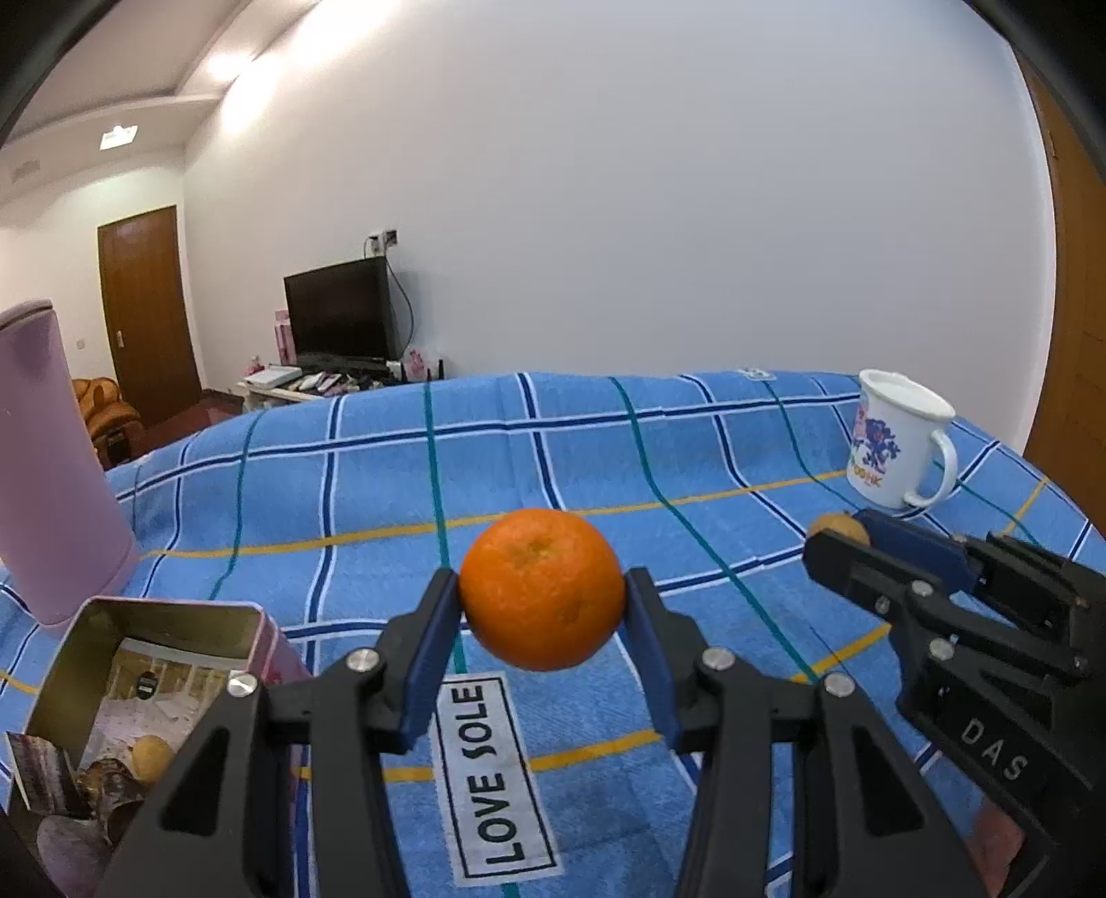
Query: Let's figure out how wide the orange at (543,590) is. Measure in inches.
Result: 1.7 inches
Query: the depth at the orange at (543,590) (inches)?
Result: 4.0 inches
